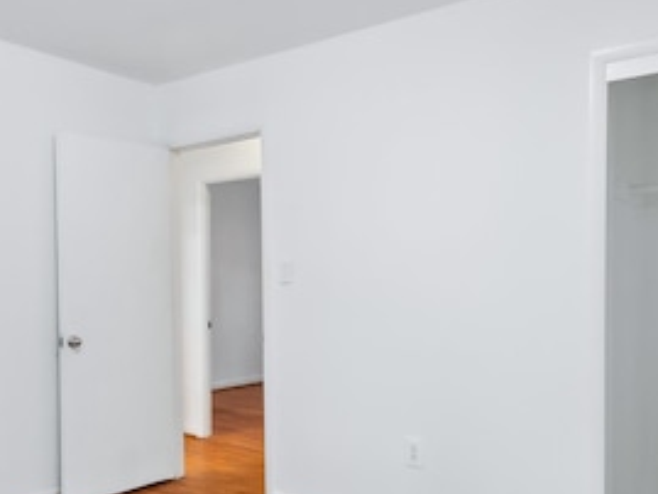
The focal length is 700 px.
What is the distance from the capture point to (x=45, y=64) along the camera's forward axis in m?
3.75

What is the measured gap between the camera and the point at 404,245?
3404 mm

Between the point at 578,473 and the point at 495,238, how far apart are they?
3.33 ft

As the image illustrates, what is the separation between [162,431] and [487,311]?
7.03 feet

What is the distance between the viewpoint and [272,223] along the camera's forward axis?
3845 millimetres

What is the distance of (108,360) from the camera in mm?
3868

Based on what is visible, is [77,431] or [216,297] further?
[216,297]

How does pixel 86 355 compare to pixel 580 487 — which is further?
pixel 86 355

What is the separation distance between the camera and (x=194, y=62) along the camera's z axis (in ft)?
13.2

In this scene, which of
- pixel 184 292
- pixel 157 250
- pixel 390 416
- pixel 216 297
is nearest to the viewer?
pixel 390 416

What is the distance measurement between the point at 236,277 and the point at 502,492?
556 cm

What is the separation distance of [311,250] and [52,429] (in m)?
1.73

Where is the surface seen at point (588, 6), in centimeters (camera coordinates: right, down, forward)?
(100, -94, 299)

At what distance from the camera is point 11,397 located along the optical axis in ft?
11.4

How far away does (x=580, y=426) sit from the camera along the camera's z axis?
9.56ft

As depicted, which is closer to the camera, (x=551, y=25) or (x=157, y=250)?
(x=551, y=25)

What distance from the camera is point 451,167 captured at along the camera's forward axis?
3.29 m

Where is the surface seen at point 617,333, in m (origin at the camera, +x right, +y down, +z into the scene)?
(1.26, 0.40, 3.28)

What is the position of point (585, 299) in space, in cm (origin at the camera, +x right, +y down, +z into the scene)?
(99, 22, 292)

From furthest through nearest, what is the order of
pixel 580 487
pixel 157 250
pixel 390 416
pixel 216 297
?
pixel 216 297 > pixel 157 250 > pixel 390 416 > pixel 580 487

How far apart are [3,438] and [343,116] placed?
242 centimetres

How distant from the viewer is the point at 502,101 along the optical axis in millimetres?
3161

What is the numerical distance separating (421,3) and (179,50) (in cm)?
131
